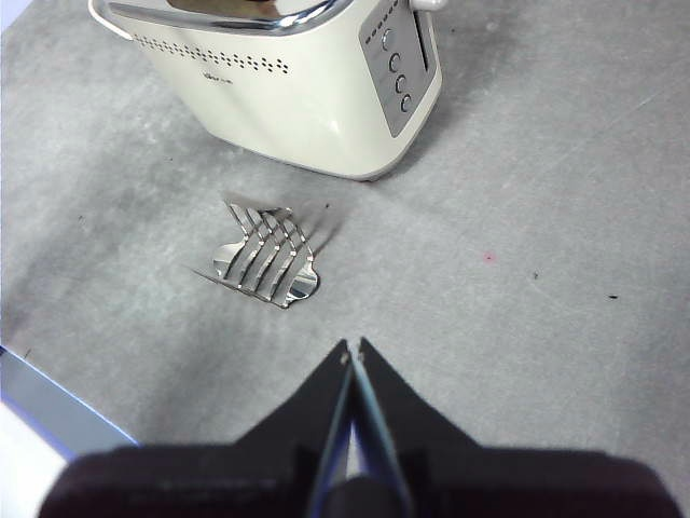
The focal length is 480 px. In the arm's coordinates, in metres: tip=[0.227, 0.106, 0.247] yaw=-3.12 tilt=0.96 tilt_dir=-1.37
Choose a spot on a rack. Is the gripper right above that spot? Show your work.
Rack: pixel (264, 257)
Spot straight below the gripper: (441, 494)
Offset right in the picture ≈ -0.142 m
Offset up in the picture ≈ 0.199 m
Picture right, in the arm's axes = (cos(yaw), sin(yaw)) = (cos(-3.12), sin(-3.12)) = (-1.000, -0.022)
Picture up, in the arm's axes = (-sin(yaw), cos(yaw)) = (0.022, -1.000)
Move = offset right × picture right + offset up × picture up = -0.142 × (-1.000, -0.022) + 0.199 × (0.022, -1.000) = (0.146, -0.196) m
New position = tip + move = (0.227, 0.106) + (0.146, -0.196) = (0.373, -0.090) m
Length of the move = √(0.146² + (-0.196)²) = 0.244 m
Lined up (within 0.02 m)? 0.244 ≥ 0.02, so no
